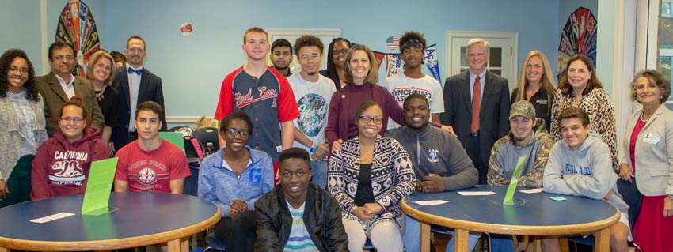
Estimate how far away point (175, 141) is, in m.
3.633
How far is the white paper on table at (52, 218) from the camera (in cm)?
221.5
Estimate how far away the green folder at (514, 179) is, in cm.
247.3
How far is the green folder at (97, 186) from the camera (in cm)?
231.1
